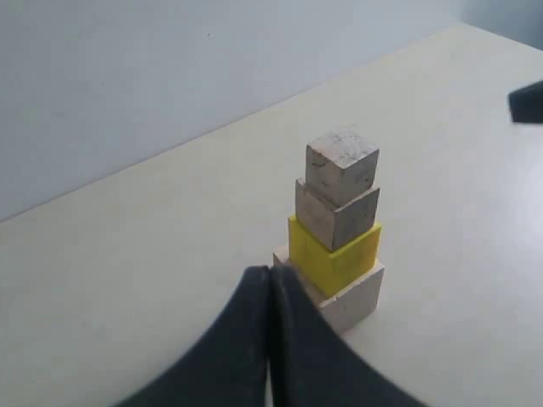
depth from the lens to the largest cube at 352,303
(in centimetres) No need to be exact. 43 centimetres.
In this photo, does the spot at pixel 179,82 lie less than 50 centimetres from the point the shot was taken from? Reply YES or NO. NO.
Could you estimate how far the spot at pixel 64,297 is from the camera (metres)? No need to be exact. 0.51 metres.
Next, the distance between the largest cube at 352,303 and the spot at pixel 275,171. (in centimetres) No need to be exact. 28 centimetres.
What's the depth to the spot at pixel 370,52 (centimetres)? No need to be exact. 85 centimetres.
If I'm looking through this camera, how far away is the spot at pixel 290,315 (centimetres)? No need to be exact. 9 centimetres.
